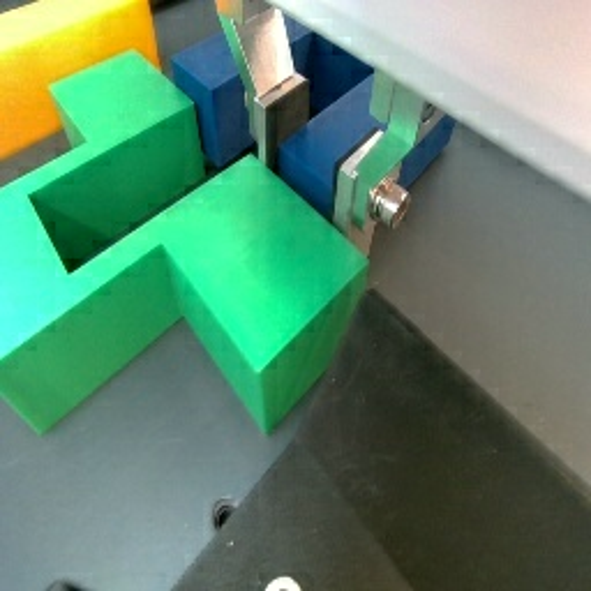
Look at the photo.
How much more remote from the camera is pixel <81, 114> than pixel <282, 421> (cm)? 3.8 cm
Give me the depth of pixel <125, 430>. Measure in cm. 11.9 cm
Which of pixel <331, 442> and pixel <296, 95> is at the greater distance from the camera? Pixel <296, 95>
What's the range from the camera to pixel <391, 298> (cm)? 14.6 cm
Find the distance between pixel <195, 539> and the camera. Measure in cm. 10.3 cm
Please determine how far apart pixel <282, 421> and pixel <391, 298> are. Measure in cm. 5.9 cm
